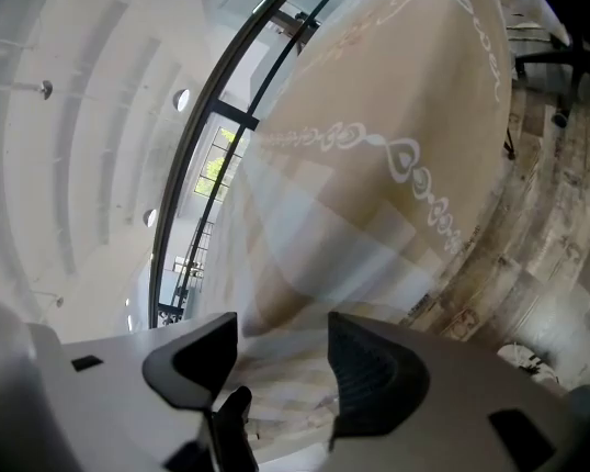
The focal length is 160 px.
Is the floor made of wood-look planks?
Yes, the floor has a wood-plank look.

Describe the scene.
A gripper with black fingertips faces a beige cloth decorated with a white looping pattern. Behind it are dark-framed windows and a white ceiling with round lights. A wood-look floor and the base of a black chair are on the right.

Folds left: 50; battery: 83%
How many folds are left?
There are 50 folds left.

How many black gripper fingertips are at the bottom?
There are two black gripper fingertips.

how far apart the point at (412,192) and the cloth at (384,176)
Give it in millimeters. Reply in plain English.
The real-world distance between the point at (412,192) and the cloth at (384,176) is approximately 20 millimeters.

